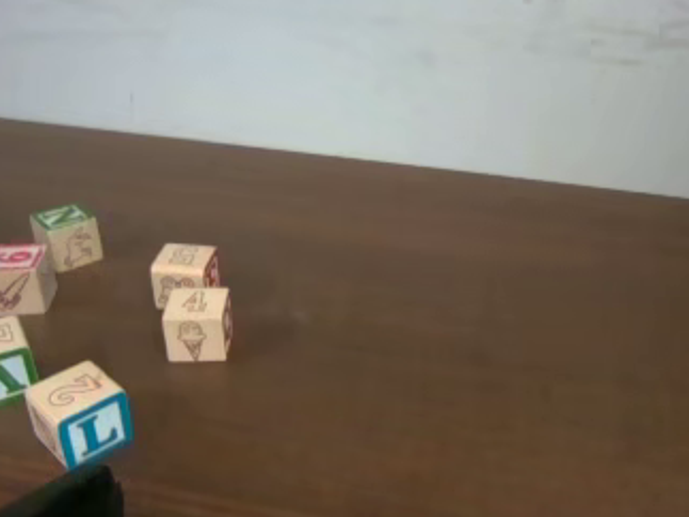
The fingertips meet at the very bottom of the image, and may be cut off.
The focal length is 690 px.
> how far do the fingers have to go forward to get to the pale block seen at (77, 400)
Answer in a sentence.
Measured along the approach axis, the fingertips are short of the pale block seen at (77, 400) by 173 millimeters.
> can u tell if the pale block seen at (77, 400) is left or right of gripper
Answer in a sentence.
With respect to the fingers, the pale block seen at (77, 400) is located on the left.
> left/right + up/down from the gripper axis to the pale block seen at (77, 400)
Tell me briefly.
Go 163 millimeters to the left and 113 millimeters down.
